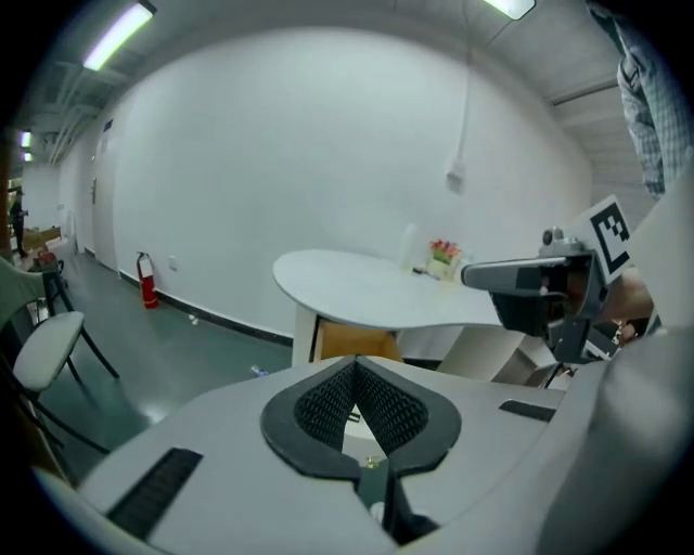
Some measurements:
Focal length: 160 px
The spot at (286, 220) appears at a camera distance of 811 millimetres.
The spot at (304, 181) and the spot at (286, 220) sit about 221 millimetres from each other.
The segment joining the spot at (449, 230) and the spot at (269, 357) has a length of 1382 millimetres.
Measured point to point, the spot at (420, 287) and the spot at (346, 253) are 391 millimetres apart.
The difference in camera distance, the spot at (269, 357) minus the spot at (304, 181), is 231 millimetres.
